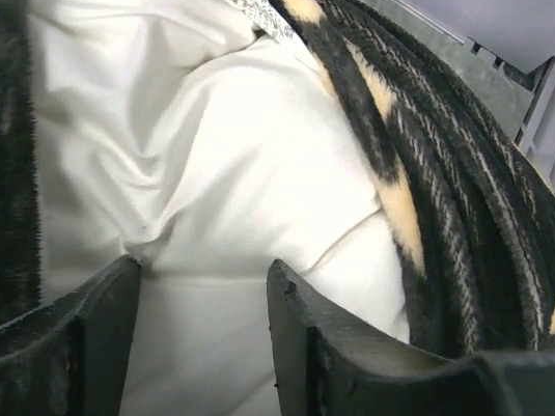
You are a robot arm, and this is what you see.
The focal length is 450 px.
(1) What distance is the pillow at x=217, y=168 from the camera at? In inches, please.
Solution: approx. 5.7 inches
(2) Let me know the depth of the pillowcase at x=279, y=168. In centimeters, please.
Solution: approx. 14.9 centimeters
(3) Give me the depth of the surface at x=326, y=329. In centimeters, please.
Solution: approx. 8.8 centimeters
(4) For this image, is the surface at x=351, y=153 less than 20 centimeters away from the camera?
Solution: yep
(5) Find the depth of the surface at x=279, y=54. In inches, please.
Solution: approx. 6.5 inches
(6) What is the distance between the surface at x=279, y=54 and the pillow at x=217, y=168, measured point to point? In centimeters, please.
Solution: approx. 5.1 centimeters
